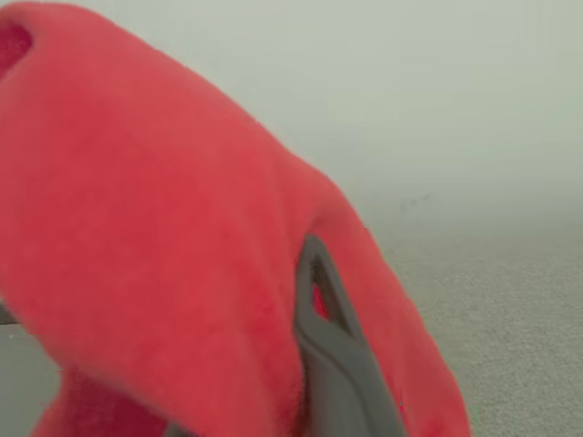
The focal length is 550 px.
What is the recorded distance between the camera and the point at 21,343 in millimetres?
782

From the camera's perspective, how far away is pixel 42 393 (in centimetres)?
72.6

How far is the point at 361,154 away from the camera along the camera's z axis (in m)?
0.711

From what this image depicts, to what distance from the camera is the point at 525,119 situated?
0.712 meters

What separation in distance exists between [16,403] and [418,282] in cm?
58.8

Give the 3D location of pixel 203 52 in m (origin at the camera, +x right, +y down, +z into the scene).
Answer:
(-0.095, -0.177, 0.614)

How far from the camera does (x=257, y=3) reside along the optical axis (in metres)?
0.593

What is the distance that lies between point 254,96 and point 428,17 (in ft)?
0.669

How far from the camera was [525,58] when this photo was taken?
0.666m

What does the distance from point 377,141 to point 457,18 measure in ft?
0.520

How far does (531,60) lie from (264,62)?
12.01 inches

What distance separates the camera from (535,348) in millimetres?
392

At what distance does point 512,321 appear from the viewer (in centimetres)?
41.2

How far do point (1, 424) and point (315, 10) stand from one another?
0.640 m

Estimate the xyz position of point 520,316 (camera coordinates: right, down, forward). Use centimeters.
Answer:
(17.1, 7.4, 41.9)

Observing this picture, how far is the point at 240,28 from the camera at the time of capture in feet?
1.988

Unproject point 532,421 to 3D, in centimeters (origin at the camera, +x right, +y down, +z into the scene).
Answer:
(14.6, 12.4, 33.2)

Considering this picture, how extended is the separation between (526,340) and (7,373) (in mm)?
686
